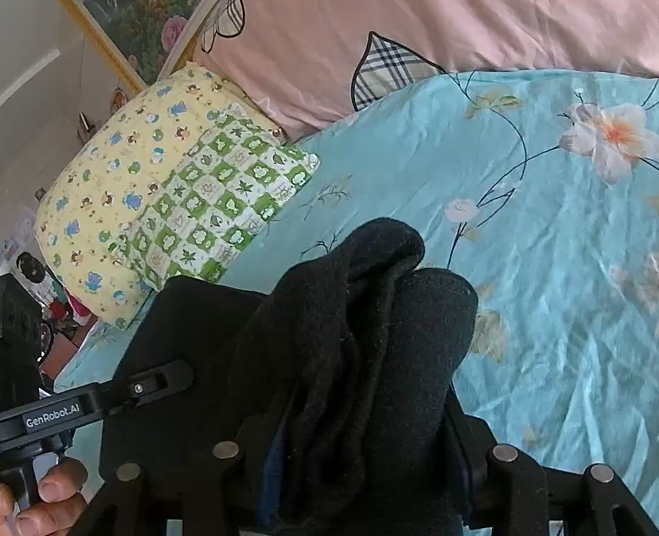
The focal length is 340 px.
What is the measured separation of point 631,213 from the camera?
16.5cm

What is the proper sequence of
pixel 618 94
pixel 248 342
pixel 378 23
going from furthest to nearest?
pixel 378 23
pixel 618 94
pixel 248 342

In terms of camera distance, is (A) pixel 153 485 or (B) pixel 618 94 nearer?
(A) pixel 153 485

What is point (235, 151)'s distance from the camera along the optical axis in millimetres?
544

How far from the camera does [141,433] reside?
165 millimetres

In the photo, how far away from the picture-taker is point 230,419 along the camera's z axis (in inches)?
5.33

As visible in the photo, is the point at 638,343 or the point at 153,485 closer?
the point at 153,485

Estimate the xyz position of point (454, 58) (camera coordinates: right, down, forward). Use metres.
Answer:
(0.147, -0.269, 0.350)

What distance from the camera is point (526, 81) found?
30.4cm

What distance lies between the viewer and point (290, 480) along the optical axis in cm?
8.6

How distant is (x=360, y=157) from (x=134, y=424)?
416 millimetres

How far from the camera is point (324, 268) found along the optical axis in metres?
0.114

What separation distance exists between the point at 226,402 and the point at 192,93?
662 mm

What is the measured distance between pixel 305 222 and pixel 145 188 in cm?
35.3

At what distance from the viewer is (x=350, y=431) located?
0.290ft

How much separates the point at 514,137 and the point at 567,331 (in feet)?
0.706

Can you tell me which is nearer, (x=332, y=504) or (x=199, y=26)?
(x=332, y=504)

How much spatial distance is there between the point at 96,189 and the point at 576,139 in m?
0.746

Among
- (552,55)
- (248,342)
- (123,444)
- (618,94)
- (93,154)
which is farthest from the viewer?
(93,154)

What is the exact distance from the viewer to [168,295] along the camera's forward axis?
237 millimetres

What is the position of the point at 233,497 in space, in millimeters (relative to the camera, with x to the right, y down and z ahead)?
(-23, 51, 62)

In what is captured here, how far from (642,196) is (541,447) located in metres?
0.192

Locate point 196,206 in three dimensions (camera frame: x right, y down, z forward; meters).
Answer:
(-0.219, -0.103, 0.524)
